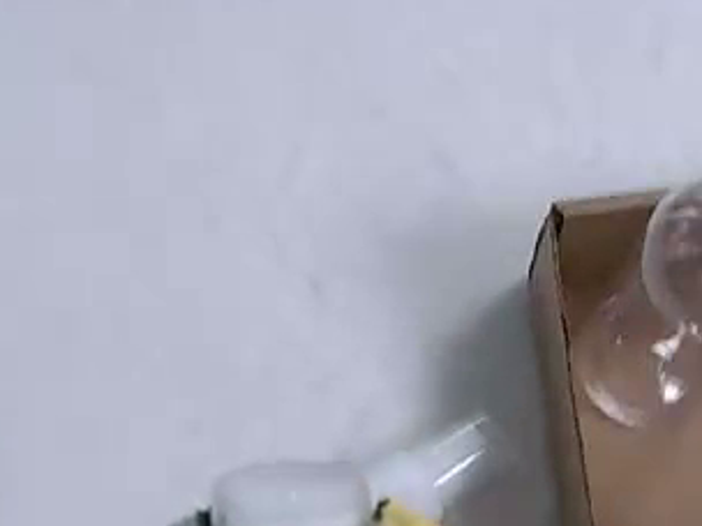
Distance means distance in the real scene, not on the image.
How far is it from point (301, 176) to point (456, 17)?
0.069 meters

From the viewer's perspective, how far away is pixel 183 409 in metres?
0.302

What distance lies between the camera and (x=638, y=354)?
0.311 m

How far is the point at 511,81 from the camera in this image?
1.076 ft

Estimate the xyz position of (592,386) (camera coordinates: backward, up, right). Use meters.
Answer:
(-0.308, -0.036, 0.070)

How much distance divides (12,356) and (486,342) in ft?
0.458

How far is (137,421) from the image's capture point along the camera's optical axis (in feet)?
0.987

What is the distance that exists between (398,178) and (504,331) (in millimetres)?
56

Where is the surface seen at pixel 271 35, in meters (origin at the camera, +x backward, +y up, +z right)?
(-0.327, 0.070, -0.025)

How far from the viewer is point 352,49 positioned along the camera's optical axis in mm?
328

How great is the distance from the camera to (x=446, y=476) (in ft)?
0.985

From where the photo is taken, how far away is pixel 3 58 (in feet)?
1.056

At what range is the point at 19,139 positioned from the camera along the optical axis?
1.041 feet

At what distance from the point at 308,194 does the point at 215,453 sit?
8.2cm

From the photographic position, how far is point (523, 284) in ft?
1.035

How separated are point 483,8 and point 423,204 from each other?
0.065 metres

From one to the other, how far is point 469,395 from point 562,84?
10.0 centimetres

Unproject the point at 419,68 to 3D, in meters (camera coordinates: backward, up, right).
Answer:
(-0.327, 0.059, 0.021)
